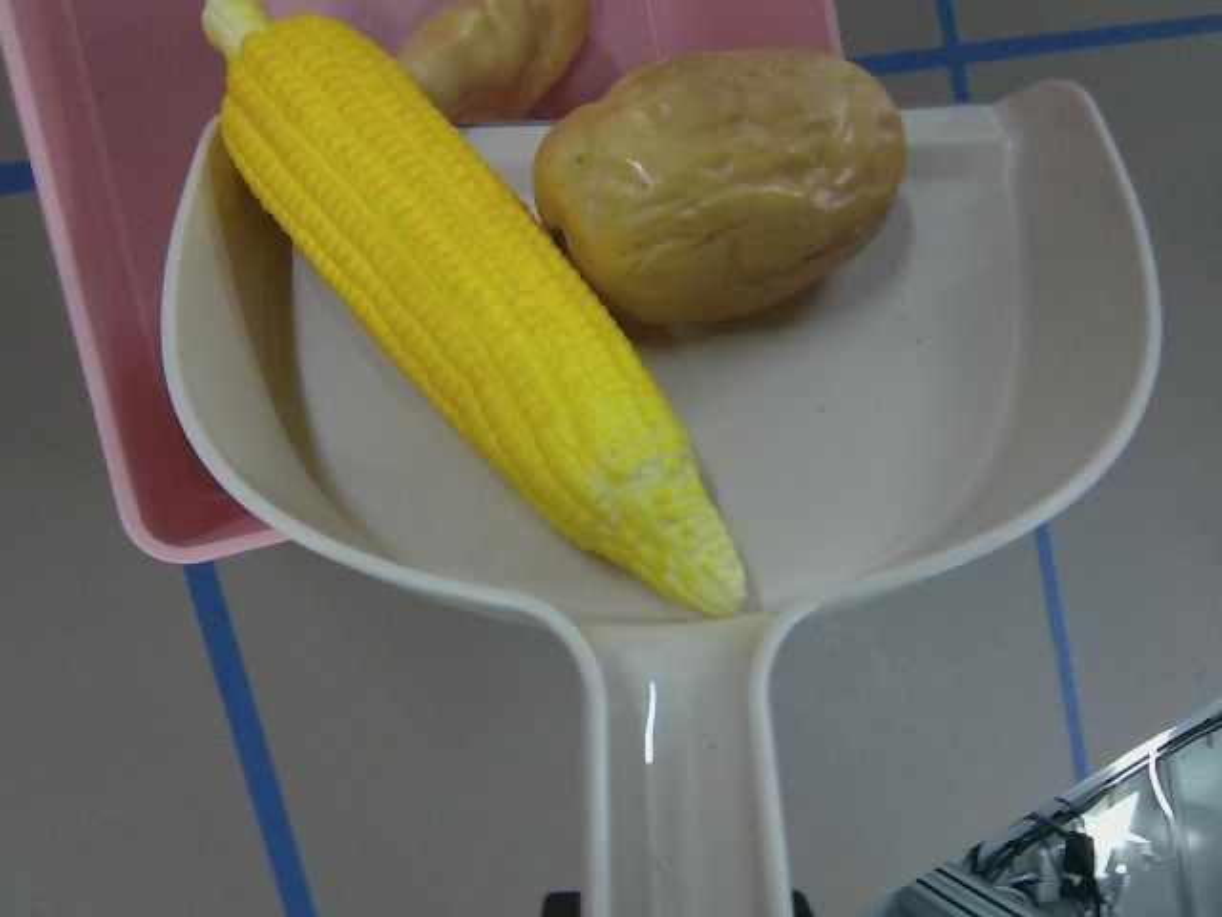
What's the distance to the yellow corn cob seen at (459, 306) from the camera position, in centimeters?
18.5 cm
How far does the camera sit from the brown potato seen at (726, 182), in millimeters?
196 mm
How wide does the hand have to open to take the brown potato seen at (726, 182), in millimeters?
84 mm
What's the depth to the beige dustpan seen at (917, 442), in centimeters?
20.7 cm
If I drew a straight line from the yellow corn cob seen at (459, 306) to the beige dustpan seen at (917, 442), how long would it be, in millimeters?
109 mm
